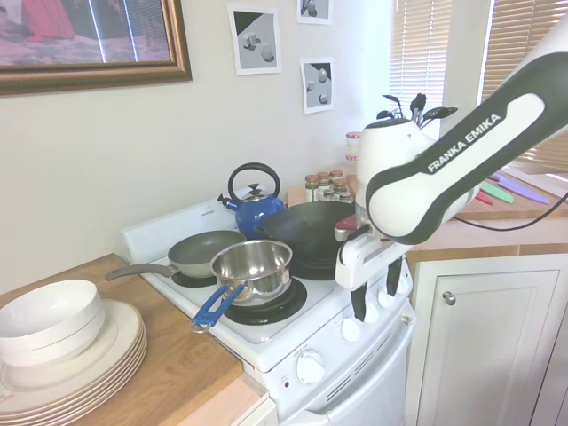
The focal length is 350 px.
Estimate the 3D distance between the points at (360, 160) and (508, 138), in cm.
23.0
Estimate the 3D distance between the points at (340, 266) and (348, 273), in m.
0.018
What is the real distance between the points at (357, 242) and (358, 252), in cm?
1.7
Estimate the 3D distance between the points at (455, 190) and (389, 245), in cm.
25.0
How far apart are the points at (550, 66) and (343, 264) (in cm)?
36.3
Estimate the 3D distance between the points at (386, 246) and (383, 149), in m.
0.184
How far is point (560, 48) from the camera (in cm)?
30.5
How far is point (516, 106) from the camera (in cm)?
31.9
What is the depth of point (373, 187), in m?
0.442
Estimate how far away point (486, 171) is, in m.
0.350
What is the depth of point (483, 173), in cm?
35.2
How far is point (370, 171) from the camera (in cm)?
52.7
